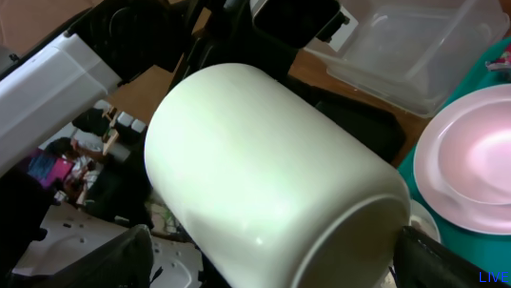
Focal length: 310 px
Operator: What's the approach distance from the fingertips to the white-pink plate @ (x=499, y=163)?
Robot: About 23.1 cm along the axis.
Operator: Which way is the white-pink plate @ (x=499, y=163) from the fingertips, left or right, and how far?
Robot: Roughly 25.6 cm right for the white-pink plate @ (x=499, y=163).
